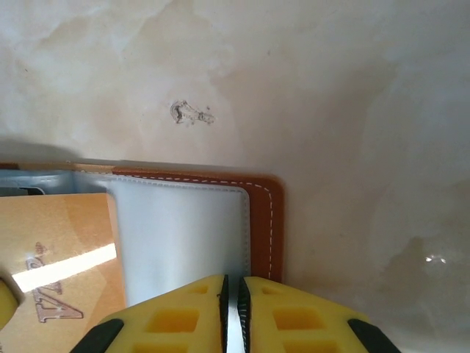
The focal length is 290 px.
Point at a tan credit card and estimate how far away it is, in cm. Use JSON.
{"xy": [57, 249], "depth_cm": 10.1}
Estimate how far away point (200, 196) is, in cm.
9.1
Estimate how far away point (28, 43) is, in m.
0.098
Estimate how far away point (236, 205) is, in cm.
8.8
